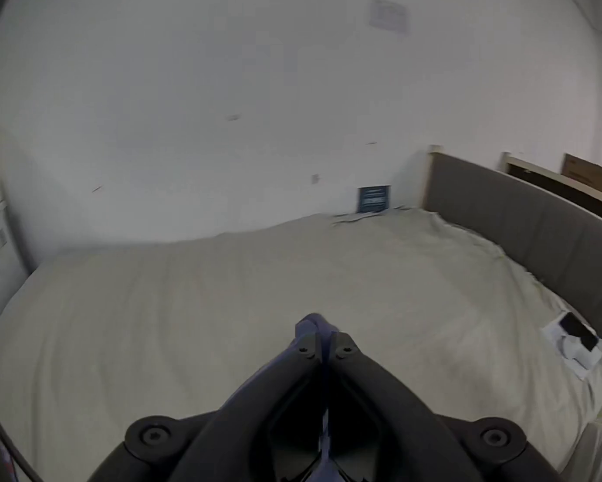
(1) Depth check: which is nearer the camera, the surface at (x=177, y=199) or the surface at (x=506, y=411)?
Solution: The surface at (x=506, y=411) is nearer the lens.
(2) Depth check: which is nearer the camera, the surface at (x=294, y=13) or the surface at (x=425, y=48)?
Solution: The surface at (x=294, y=13) is nearer the lens.
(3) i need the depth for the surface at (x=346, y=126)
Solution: About 995 mm from the camera.
